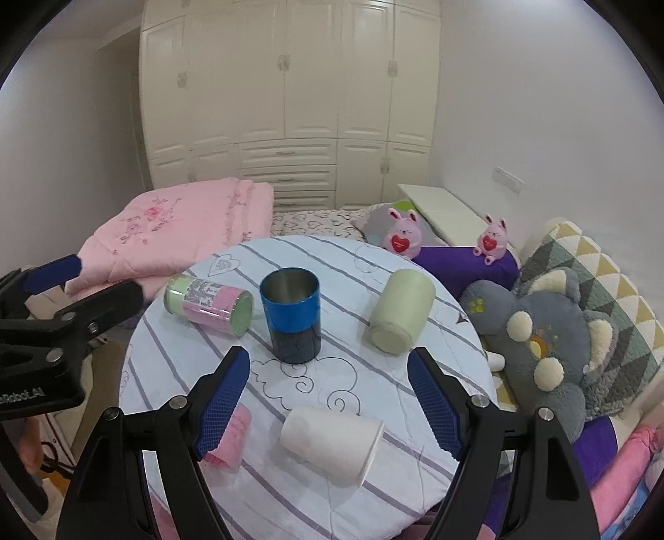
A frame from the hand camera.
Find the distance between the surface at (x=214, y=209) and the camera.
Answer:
109.4 cm
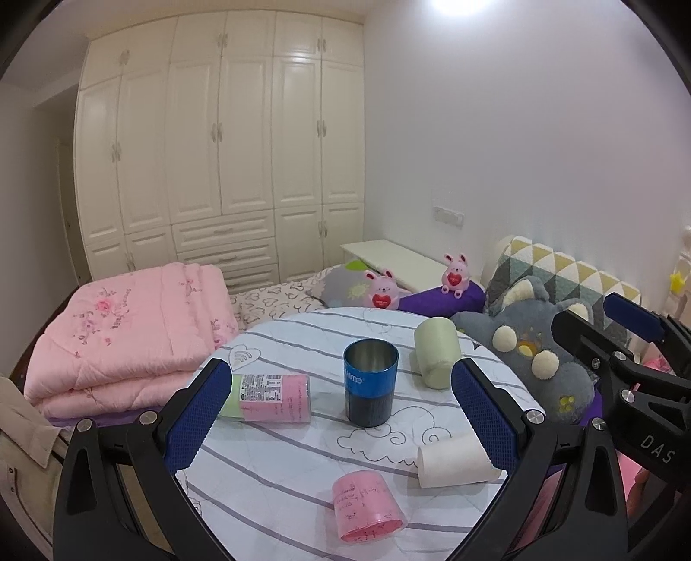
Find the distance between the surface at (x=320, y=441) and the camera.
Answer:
29.6 cm
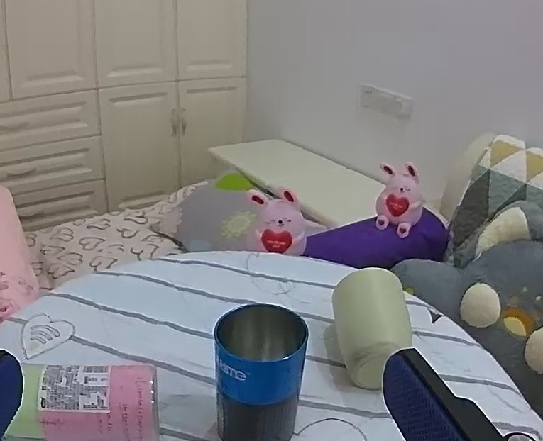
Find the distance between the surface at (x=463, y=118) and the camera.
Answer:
123.2 cm
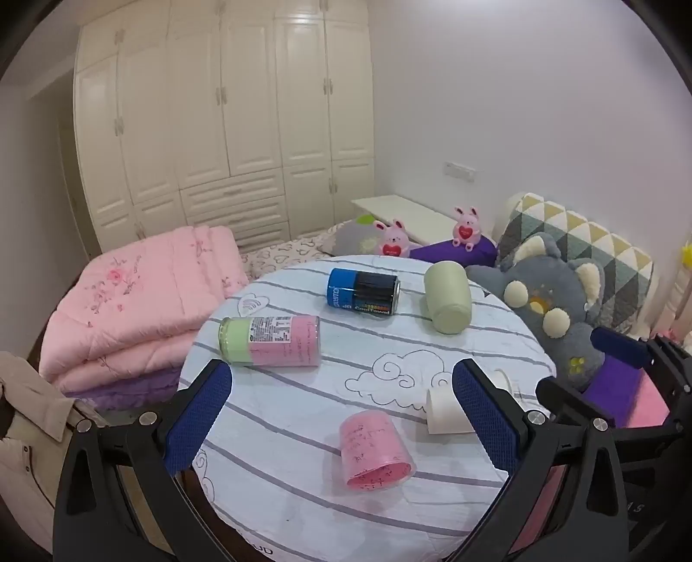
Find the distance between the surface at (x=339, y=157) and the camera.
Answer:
195.7 cm
